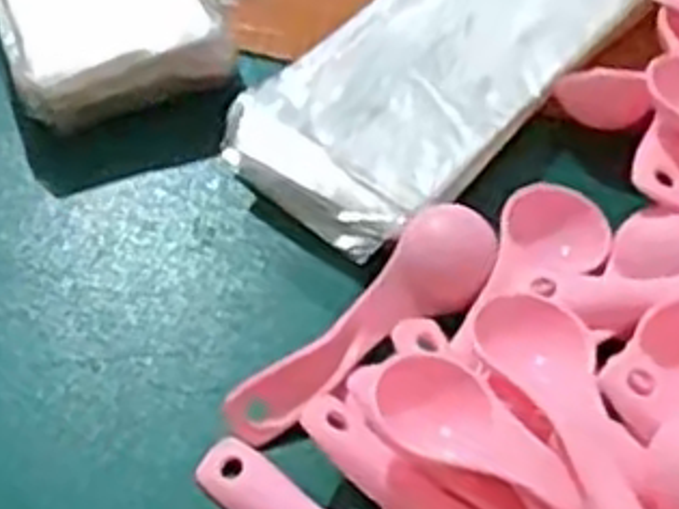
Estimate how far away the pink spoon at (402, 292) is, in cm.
40.7
